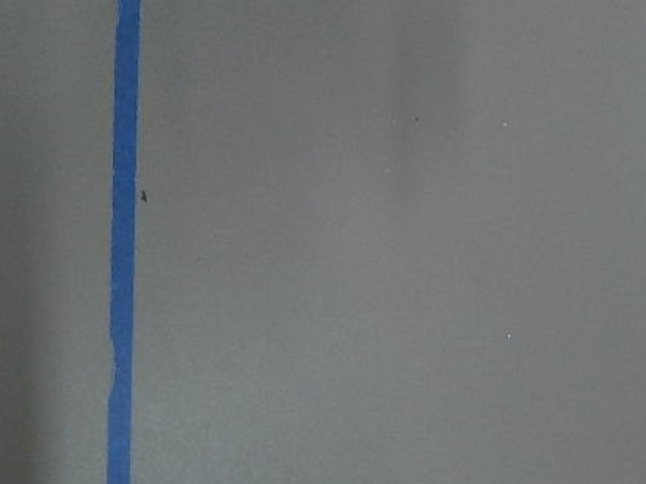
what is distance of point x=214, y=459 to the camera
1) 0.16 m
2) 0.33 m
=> 2
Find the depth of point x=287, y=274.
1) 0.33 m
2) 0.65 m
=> 1
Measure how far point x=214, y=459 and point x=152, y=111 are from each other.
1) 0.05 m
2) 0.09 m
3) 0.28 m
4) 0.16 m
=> 4
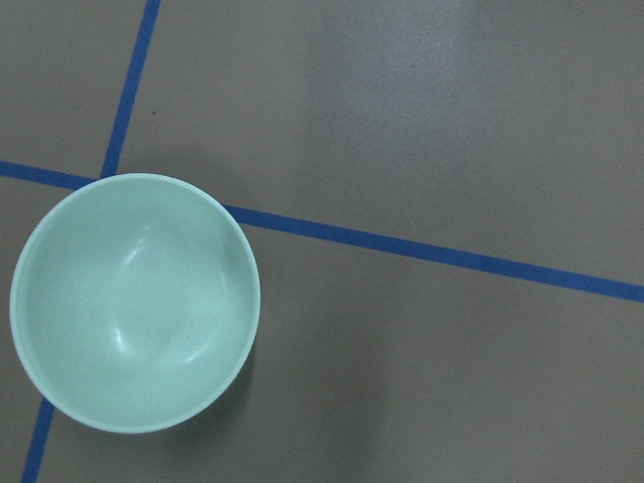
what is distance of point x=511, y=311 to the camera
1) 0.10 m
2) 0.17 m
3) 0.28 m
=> 3
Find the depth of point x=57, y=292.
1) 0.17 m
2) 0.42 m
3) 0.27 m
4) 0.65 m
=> 3
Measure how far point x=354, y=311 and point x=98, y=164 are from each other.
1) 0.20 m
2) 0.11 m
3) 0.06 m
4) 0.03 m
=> 1
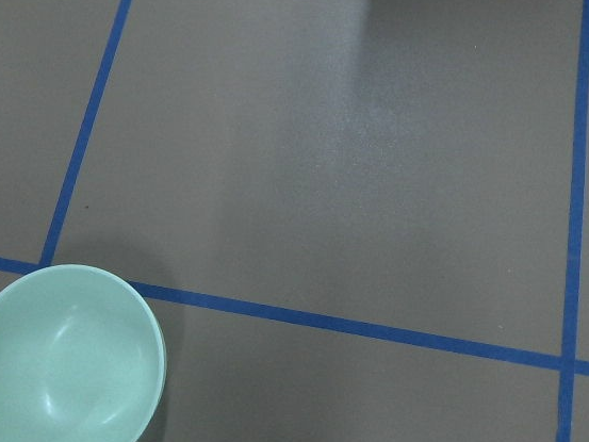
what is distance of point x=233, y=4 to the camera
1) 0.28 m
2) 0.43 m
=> 2
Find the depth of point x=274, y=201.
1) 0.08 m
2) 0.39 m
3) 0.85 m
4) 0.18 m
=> 2
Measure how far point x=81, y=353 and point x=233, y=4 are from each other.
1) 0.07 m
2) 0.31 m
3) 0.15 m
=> 2
